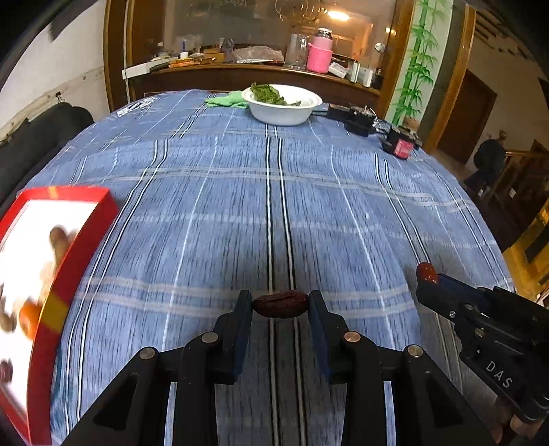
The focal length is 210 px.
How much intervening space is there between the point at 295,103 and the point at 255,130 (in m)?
0.13

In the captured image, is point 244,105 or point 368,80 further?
point 368,80

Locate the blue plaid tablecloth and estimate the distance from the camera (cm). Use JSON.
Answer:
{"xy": [275, 192], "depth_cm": 21.4}

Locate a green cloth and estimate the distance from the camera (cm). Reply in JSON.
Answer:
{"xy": [226, 100], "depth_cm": 39.6}

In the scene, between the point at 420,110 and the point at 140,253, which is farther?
the point at 420,110

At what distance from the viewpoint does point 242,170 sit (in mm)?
233

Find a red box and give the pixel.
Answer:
[51,274]

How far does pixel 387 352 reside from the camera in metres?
0.07

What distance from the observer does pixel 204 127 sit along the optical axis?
1.018 ft

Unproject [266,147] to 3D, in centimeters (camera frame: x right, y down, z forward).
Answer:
(-1.3, -12.6, 25.7)

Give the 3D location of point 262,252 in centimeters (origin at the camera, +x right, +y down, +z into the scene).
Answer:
(-1.0, 0.7, 16.5)

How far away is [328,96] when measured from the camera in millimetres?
596

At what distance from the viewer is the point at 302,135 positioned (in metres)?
0.33

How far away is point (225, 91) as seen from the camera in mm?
634

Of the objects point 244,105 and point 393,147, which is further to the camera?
point 244,105

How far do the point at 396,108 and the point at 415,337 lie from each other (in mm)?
919

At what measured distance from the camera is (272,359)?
0.379 feet

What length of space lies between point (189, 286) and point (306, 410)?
113 millimetres

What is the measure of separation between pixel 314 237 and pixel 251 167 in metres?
0.12

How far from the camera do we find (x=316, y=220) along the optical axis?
0.20 meters

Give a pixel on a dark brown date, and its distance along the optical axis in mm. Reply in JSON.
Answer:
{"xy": [280, 304], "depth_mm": 113}
